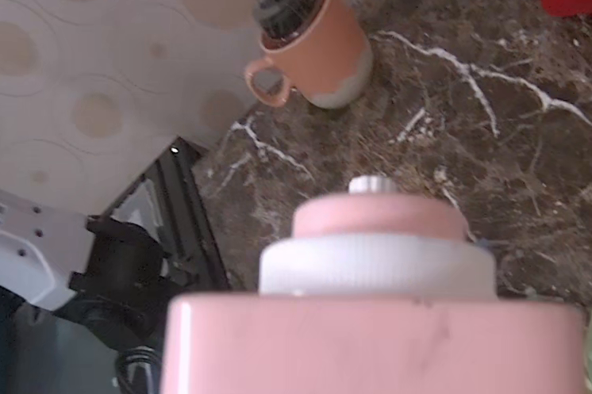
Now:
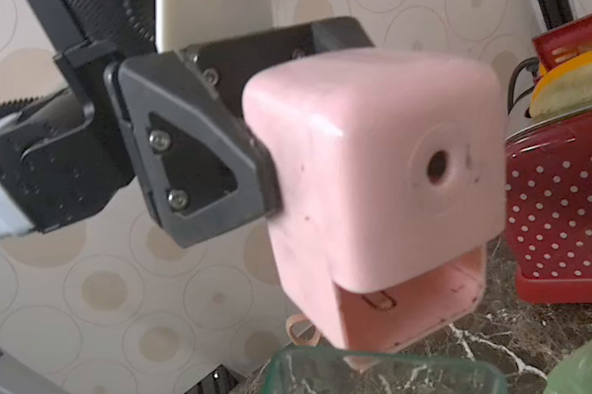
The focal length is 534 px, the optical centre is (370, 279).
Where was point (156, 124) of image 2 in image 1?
out of view
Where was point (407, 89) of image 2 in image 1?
out of view
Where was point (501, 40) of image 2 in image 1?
out of view
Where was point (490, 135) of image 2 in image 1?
out of view
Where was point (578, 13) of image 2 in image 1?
out of view
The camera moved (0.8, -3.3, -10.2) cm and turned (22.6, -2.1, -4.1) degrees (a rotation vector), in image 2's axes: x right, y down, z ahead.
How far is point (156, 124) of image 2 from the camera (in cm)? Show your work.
In image 1: out of view, so can't triangulate
Estimated depth ≈ 18.7 cm
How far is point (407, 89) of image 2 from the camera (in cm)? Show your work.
In image 1: out of view, so can't triangulate
Estimated depth ≈ 12.4 cm
